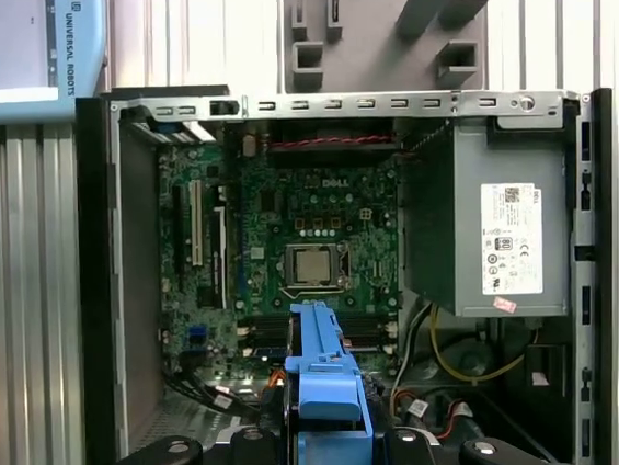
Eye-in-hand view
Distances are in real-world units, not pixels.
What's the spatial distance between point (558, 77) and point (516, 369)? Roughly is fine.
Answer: about 12 inches
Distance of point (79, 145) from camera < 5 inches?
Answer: no
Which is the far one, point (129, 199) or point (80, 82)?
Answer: point (80, 82)
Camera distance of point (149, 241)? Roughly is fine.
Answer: about 16 inches
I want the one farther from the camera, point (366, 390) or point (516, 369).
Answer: point (516, 369)
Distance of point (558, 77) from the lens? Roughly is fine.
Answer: about 18 inches
